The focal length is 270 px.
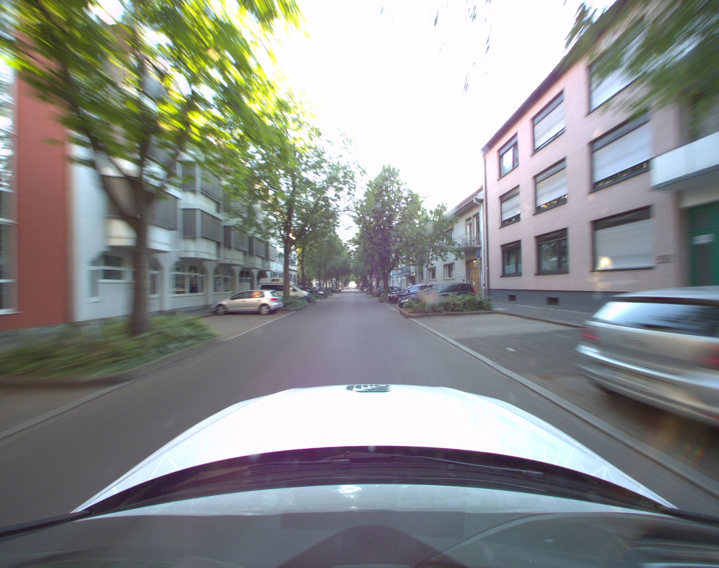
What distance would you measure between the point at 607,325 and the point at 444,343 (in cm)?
418

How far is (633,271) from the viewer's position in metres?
8.83

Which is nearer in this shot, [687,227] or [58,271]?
[687,227]

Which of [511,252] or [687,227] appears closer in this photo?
[687,227]

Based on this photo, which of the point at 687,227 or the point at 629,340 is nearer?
the point at 629,340

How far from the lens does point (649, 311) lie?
114 inches

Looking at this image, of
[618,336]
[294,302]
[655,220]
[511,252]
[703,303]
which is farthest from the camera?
[294,302]

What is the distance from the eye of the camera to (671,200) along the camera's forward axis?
777 cm

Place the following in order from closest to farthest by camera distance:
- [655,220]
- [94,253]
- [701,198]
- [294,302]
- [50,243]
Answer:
[701,198], [655,220], [50,243], [94,253], [294,302]

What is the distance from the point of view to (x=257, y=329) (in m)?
10.9

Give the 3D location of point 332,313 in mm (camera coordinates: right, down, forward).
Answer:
(-1900, 1796, 15780)

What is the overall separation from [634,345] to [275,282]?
2396 cm

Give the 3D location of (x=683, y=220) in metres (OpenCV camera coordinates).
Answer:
(9.17, -1.76, 7.73)

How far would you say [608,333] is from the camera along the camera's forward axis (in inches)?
125

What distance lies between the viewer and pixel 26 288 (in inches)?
350

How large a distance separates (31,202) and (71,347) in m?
8.13

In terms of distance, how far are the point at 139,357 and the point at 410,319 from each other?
970 cm

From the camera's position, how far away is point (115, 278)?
42.2ft

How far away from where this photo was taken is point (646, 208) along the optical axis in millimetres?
8505

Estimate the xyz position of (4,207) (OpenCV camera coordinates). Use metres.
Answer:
(-13.49, -2.78, 10.08)

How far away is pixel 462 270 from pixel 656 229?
14.8 meters

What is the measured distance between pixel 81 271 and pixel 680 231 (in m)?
20.3

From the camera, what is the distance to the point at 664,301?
2.92 metres
